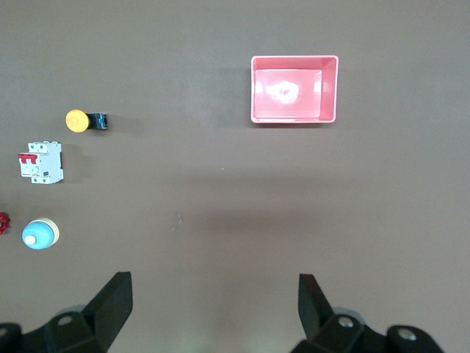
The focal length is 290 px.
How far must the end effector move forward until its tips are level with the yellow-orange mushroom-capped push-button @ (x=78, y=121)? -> 0.340 m
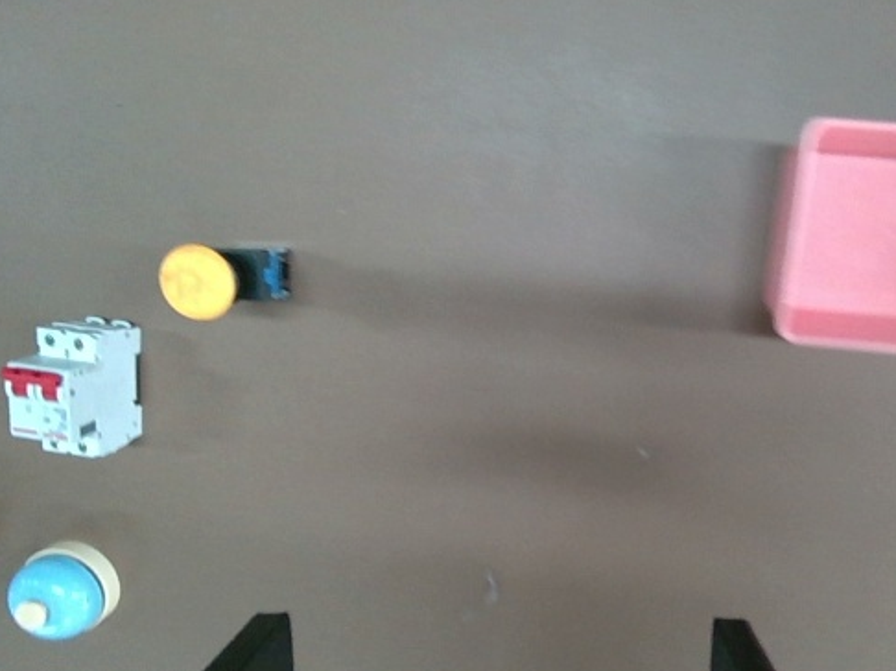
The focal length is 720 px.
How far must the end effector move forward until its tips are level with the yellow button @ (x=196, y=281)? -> 0.215 m
